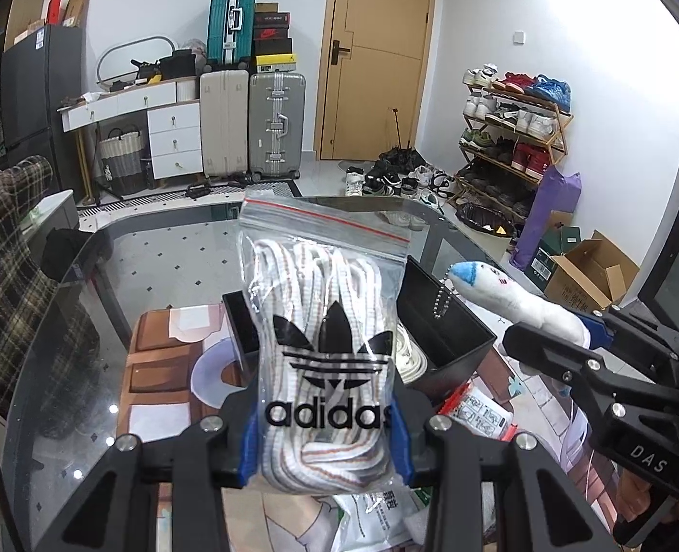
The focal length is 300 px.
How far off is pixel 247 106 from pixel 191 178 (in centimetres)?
60.0

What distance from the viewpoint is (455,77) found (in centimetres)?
184.7

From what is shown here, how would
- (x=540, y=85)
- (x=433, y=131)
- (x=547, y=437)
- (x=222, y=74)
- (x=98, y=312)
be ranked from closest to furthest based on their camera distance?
(x=547, y=437) < (x=98, y=312) < (x=540, y=85) < (x=222, y=74) < (x=433, y=131)

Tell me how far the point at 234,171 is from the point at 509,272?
5.650ft

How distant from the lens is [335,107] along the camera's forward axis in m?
2.104

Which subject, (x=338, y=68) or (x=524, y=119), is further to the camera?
(x=338, y=68)

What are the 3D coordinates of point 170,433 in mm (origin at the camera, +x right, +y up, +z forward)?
(-129, -120, 175)

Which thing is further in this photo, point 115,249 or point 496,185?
point 496,185

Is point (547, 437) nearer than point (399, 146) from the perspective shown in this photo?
Yes

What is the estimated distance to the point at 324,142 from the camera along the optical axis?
226.9cm

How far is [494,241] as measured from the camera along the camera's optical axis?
3.086 feet

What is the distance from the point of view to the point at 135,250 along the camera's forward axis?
0.381m

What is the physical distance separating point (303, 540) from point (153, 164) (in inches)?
79.15

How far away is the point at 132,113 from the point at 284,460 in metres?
2.227

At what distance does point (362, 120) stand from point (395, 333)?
2502 mm

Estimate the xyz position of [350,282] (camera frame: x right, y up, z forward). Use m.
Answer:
(0.004, -0.002, 0.113)

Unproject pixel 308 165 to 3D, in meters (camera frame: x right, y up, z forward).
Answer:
(-0.237, 0.870, 2.205)

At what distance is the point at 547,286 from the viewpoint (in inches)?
45.59

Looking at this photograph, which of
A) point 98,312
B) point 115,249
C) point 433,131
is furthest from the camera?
point 433,131

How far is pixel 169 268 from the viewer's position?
352 millimetres

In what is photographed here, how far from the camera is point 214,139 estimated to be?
1.576 meters

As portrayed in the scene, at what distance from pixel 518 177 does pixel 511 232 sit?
805 mm

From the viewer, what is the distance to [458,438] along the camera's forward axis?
0.226ft
